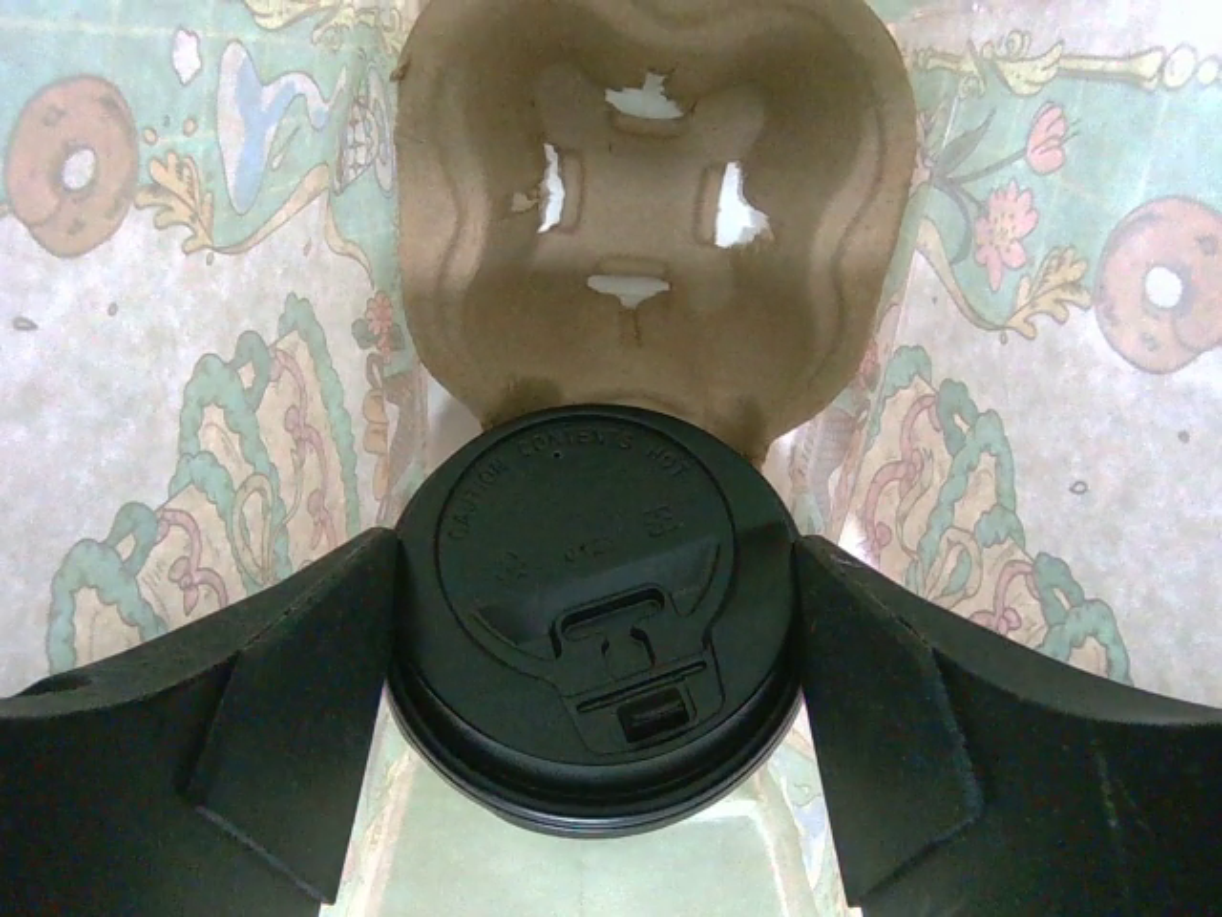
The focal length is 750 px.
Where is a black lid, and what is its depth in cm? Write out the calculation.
Position in the image: (596, 673)
Edges: (593, 407), (593, 833)
Apparent span = 833 - 407 = 426 px
True span ~ 8.0 cm
Distance = focal length * true span / apparent span = 750 * 8.0 / 426 = 14.1 cm
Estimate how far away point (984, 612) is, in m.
0.125
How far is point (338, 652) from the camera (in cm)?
11.1
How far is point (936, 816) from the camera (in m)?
0.082
